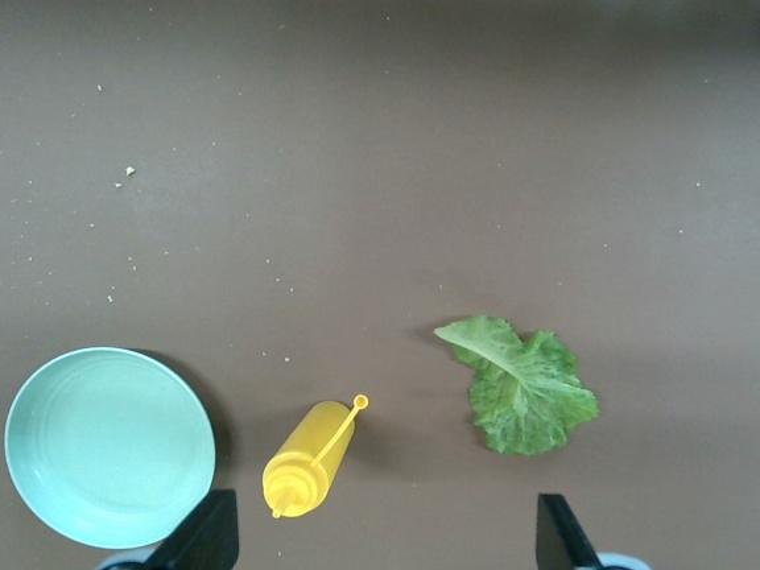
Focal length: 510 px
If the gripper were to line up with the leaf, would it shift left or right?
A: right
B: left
A: right

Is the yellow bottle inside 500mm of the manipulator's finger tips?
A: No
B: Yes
B: Yes

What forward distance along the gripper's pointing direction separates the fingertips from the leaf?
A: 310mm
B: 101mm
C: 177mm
A: 310mm

